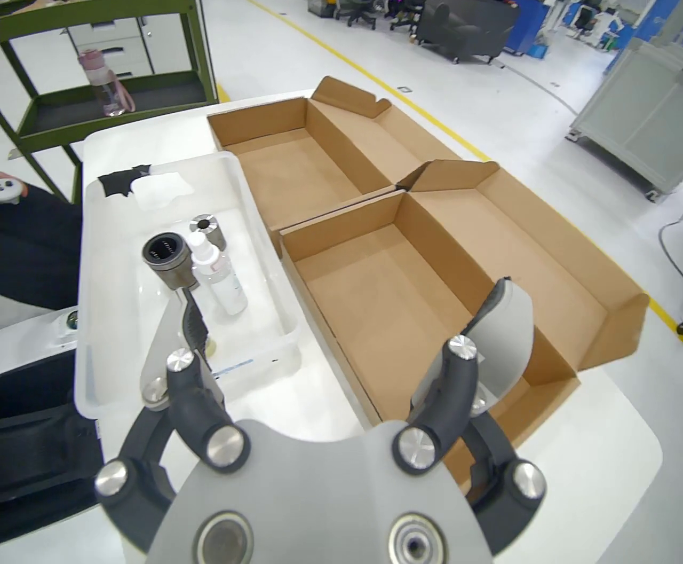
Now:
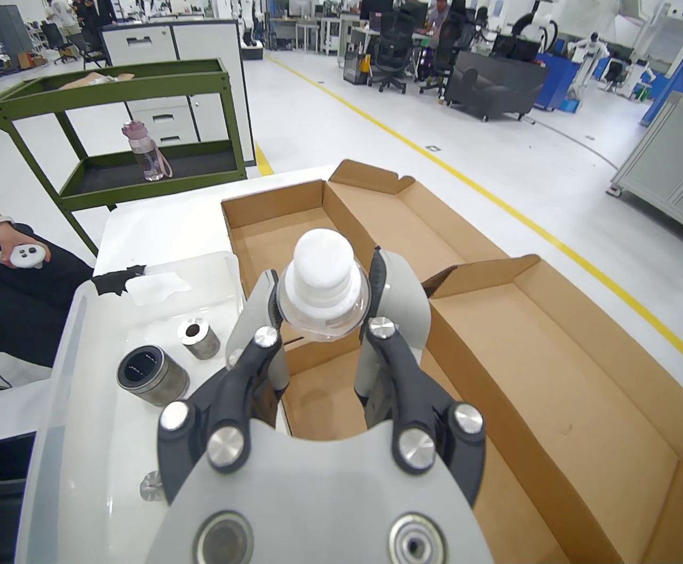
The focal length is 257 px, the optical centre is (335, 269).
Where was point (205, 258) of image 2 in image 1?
[207, 158]
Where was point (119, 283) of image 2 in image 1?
[126, 184]
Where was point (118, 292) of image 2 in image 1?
[125, 193]
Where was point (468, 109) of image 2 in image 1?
[440, 49]
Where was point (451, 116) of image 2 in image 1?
[422, 56]
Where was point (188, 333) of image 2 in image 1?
[199, 226]
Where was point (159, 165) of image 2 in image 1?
[120, 99]
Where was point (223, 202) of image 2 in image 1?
[209, 116]
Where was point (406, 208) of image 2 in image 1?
[384, 130]
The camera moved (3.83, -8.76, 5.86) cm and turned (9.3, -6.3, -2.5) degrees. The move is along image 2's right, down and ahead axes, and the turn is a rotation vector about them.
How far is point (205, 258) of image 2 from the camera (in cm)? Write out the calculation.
Same point in image 1: (207, 158)
Lens distortion: small
Without the rotation = (207, 158) rotated by (-9.3, 6.3, 2.5) degrees = (250, 204)
Parallax in y = 204 - 258 = -54 px
Pixels from centre = 204 - 269 = -65 px
Depth = (focal length · move down - pixels from centre · move ahead) / parallax = (257 · (-8.76) - (-65) · 5.86) / (-54) = (-2251.32 - (-380.9)) / (-54) = -1870.42 / (-54) = 34.6 cm
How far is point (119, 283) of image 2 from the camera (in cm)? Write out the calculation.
Same point in image 1: (126, 184)
Lens distortion: too large to triangulate
Estimated depth ≈ 31.9 cm
